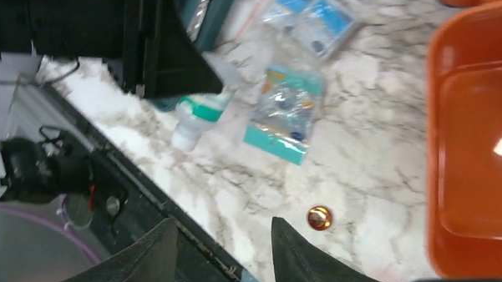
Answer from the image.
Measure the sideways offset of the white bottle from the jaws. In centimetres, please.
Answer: Probably 2.8 cm to the left.
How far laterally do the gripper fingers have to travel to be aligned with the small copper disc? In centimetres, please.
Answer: Should be 9.4 cm to the right.
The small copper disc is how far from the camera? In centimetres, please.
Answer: 34.7 cm.
